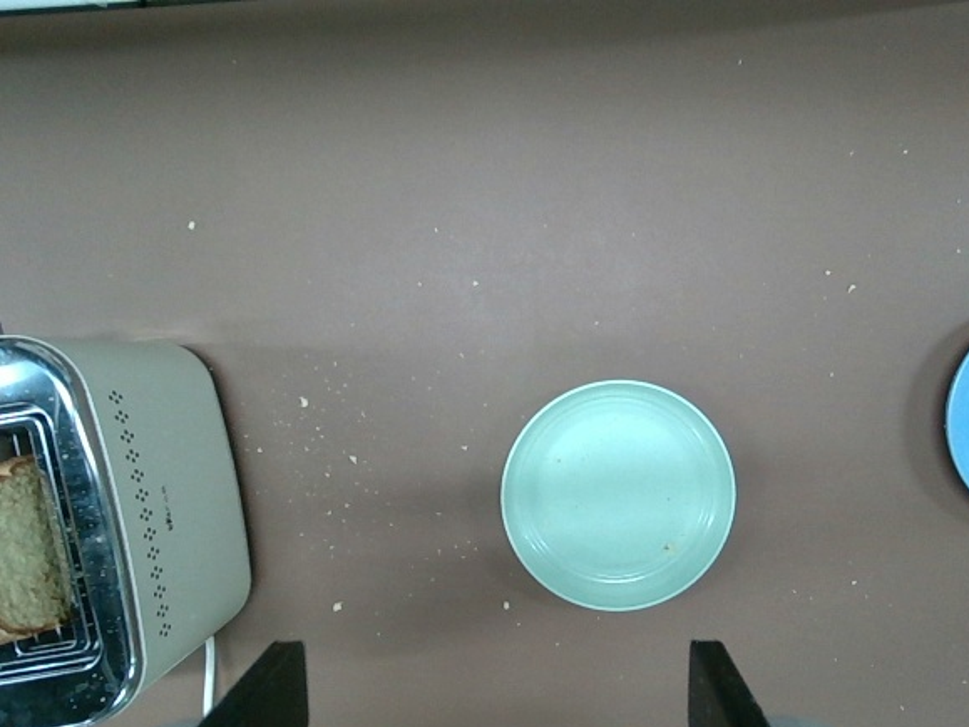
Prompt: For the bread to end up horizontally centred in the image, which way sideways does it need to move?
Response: Right

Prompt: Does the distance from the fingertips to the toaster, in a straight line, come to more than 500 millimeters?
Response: No

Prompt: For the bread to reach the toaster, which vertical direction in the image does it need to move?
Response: Up

